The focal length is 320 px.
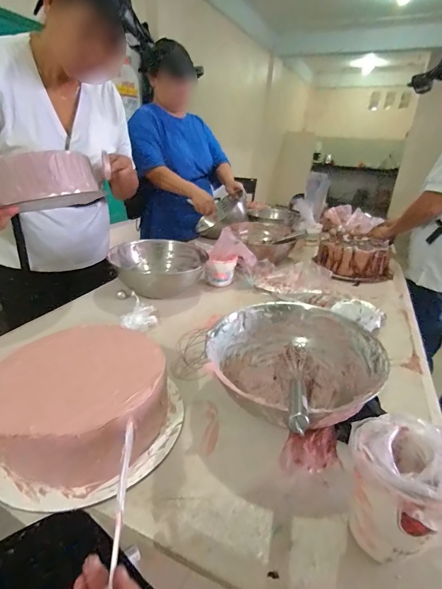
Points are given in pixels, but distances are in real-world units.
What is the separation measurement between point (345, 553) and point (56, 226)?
36.97 inches

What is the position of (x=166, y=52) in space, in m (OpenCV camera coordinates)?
(-0.205, -0.904, 1.184)

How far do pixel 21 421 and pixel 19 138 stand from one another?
71.2cm

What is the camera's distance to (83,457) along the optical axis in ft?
1.08

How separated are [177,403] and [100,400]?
14.0 centimetres

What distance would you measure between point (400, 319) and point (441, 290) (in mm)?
419

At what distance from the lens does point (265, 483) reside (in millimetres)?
357

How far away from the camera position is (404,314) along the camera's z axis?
72.6 cm

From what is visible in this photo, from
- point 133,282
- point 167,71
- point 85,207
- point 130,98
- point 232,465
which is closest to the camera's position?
point 232,465

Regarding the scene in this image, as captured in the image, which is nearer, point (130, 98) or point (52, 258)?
point (52, 258)

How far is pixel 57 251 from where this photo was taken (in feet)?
3.10

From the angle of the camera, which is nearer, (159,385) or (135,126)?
(159,385)

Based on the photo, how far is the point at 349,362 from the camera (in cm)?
48.8

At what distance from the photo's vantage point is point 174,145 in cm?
127.0

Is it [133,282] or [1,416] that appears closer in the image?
[1,416]

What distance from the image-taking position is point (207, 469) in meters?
0.37

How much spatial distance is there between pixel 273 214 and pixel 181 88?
24.56 inches

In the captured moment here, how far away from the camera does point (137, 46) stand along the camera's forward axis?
688mm

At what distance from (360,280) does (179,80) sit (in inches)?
40.14

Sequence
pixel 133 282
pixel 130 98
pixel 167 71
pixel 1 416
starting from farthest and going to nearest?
pixel 130 98, pixel 167 71, pixel 133 282, pixel 1 416

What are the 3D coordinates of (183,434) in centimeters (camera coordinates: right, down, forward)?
(-4.9, 18.2, 41.1)

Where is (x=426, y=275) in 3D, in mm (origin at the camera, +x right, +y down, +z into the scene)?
(649, -59, 1003)

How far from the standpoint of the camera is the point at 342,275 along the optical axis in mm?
930
